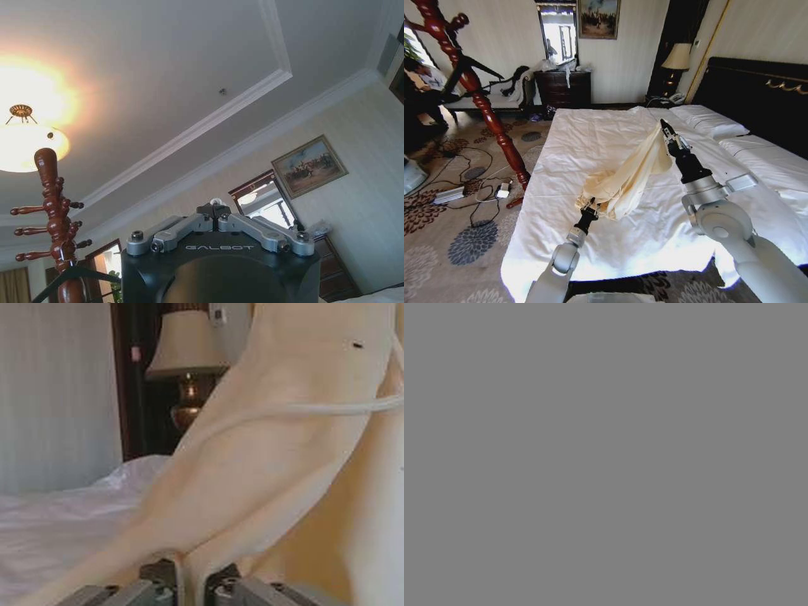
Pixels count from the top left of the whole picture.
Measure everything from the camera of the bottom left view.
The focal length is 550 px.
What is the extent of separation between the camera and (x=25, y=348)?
3630 mm

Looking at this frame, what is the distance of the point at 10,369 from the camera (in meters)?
3.575

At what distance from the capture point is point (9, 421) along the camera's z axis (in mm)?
3572

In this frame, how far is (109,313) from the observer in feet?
13.066

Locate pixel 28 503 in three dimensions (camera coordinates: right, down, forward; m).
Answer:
(-0.438, 0.124, 1.362)

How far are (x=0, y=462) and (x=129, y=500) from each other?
8.297 feet

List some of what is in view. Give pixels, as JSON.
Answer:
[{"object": "cream fabric", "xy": [376, 454]}]

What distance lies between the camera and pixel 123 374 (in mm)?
3938

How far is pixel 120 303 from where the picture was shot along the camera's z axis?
3911 mm

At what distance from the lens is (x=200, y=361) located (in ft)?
8.722

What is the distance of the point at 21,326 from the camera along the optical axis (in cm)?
361.5

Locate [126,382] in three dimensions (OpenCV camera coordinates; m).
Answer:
(-0.546, -0.522, 3.931)
